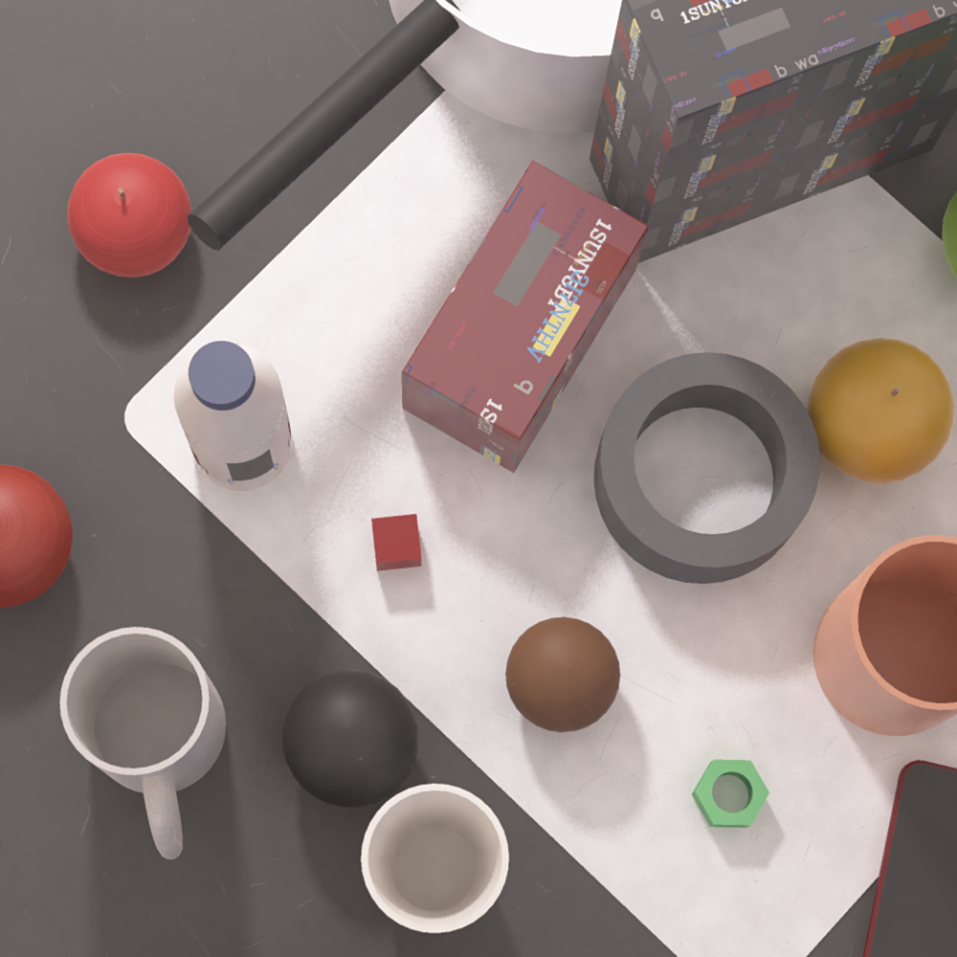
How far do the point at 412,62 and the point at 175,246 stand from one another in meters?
0.160

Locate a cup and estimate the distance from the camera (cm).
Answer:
(434, 857), 121.5 cm

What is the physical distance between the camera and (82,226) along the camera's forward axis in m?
1.232

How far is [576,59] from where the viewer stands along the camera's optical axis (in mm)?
1191

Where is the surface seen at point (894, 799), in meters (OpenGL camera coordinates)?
(0.208, -0.161, -1.227)

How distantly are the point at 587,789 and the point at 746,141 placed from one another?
33.1 cm

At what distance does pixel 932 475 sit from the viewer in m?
1.265

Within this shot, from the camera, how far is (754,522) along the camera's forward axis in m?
1.209

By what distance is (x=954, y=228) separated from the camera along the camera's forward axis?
48.93 inches

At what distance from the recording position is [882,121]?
3.964 ft

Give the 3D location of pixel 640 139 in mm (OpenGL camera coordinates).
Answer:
(77, 161, -1160)

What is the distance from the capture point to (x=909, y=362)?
1.212m

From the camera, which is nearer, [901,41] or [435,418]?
[901,41]

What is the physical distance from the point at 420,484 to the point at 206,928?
247 mm

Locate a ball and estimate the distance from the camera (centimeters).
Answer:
(563,674), 118.2 centimeters

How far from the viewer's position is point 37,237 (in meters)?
1.281

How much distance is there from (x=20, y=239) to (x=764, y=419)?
397mm

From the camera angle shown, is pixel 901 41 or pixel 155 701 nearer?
pixel 901 41
